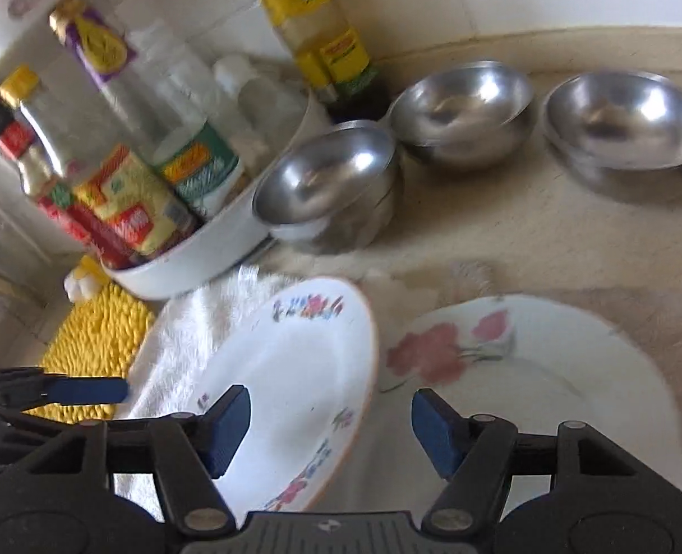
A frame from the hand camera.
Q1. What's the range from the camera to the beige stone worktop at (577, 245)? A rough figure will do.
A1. 21 centimetres

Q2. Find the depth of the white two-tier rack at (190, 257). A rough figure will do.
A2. 32 centimetres

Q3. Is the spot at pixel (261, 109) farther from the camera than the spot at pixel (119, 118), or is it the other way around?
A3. The spot at pixel (261, 109)

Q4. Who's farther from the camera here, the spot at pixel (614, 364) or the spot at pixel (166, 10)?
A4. The spot at pixel (166, 10)

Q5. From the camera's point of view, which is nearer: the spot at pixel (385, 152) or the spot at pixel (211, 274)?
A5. The spot at pixel (385, 152)

